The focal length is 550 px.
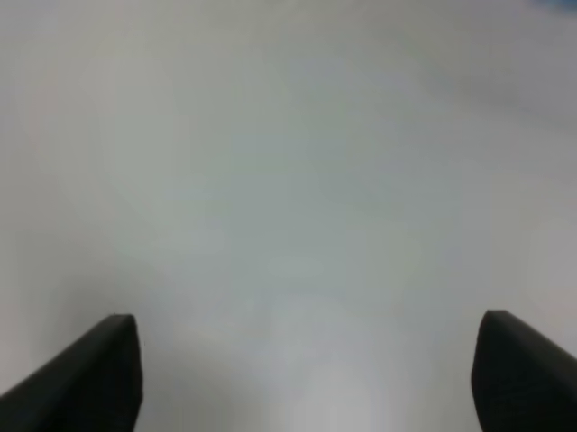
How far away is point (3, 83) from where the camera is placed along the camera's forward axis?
27.3cm

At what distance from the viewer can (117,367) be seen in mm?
109

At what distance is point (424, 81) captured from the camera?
11.18 inches

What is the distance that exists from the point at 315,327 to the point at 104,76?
17.5 cm

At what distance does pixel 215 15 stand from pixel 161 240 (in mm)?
120

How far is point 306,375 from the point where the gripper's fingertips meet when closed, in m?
0.207

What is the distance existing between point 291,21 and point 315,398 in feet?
0.696

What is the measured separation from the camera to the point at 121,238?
0.971ft

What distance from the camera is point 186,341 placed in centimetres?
31.3

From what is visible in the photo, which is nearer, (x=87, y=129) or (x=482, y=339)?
(x=482, y=339)

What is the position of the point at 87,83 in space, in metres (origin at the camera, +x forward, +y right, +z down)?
(0.276, -0.103, -0.068)

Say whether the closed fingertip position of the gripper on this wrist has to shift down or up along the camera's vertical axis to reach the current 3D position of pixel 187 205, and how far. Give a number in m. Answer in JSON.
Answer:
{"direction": "up", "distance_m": 0.037}

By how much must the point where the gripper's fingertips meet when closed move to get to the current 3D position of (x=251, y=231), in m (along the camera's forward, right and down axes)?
(0.174, -0.026, -0.023)

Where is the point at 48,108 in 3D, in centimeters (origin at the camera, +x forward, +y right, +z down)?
(27.8, -12.3, -5.6)

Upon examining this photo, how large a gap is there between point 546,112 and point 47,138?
0.259 metres

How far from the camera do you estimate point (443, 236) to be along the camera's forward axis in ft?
0.996

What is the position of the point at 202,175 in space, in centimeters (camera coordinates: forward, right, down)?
(28.9, -4.8, -2.4)

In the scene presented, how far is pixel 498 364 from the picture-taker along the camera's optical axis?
11.0 centimetres

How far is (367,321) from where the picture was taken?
0.314m

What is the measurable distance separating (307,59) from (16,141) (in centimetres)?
15.4

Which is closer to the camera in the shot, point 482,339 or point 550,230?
point 482,339

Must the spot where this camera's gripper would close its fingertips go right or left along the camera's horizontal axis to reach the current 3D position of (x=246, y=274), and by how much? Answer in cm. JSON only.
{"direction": "left", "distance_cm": 3.0}

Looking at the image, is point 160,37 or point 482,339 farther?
point 160,37

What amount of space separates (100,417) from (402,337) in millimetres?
239

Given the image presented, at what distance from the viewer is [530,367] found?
0.320 ft
